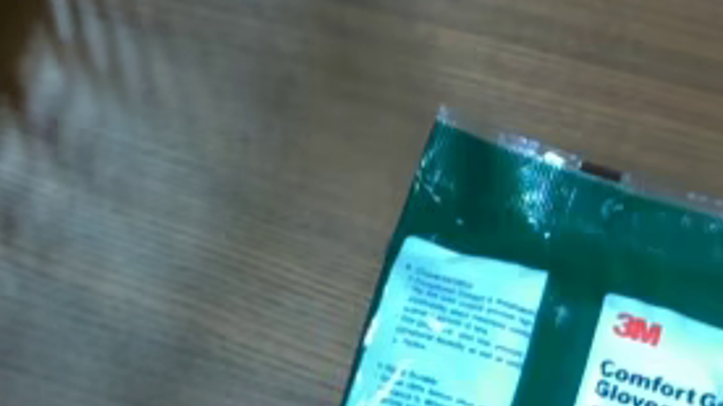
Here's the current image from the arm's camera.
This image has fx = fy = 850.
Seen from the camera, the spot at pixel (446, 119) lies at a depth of 31.3 centimeters.
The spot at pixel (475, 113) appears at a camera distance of 31.3 centimeters.
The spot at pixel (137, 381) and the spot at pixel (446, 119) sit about 14.2 centimeters from each other.
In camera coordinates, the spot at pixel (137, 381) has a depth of 30.0 centimeters.
